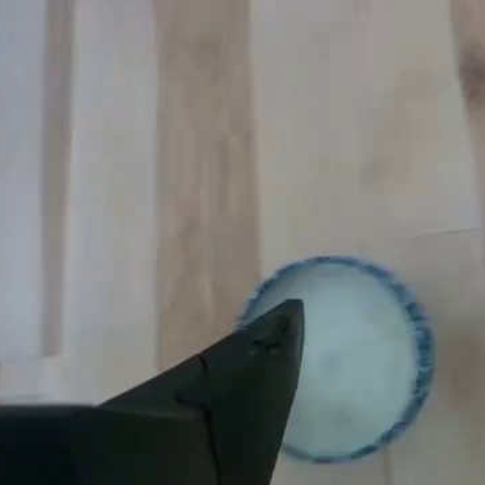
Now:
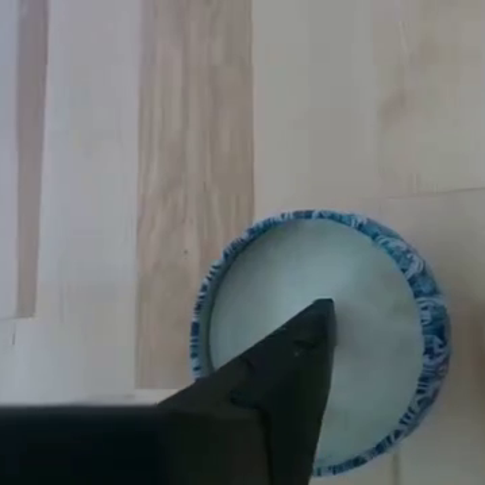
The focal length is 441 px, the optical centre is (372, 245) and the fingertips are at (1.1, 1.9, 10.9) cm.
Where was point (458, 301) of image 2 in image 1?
[438, 324]
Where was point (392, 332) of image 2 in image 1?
[389, 350]
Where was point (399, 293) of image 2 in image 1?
[396, 319]
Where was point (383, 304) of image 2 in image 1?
[383, 328]
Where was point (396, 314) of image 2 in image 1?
[393, 336]
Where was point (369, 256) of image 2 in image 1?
[373, 291]
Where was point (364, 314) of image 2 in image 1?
[368, 336]
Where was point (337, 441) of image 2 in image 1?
[345, 432]
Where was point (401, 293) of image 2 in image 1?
[398, 319]
